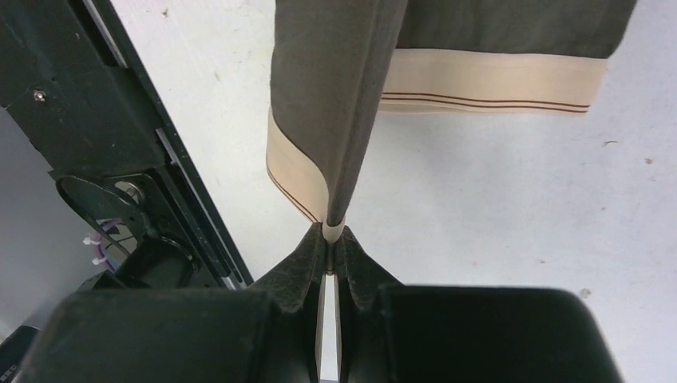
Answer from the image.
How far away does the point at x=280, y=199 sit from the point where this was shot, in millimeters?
It's about 306 mm away.
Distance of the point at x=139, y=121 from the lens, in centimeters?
It's 29.3 cm away.
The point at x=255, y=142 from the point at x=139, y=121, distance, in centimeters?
That's roughly 10.7 cm.
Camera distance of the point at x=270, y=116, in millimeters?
It's roughly 252 mm from the lens.
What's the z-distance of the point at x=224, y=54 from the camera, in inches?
9.5 in.
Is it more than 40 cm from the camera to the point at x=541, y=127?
no
